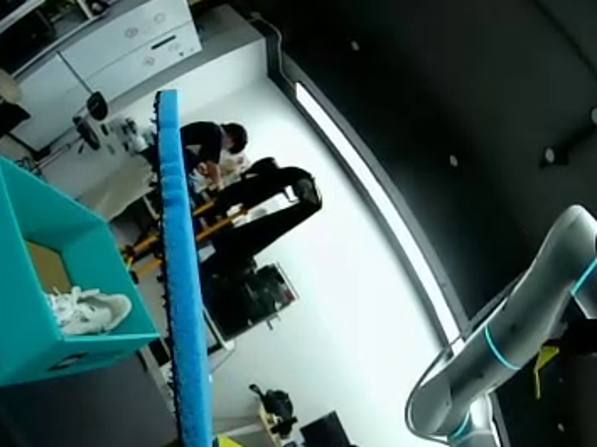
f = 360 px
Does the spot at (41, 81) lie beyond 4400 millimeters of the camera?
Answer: nope
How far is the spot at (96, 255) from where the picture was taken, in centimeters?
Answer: 68
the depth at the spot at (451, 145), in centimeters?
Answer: 298
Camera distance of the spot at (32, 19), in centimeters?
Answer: 176
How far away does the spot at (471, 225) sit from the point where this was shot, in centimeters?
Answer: 310
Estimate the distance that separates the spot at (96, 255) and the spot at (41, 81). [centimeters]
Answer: 244
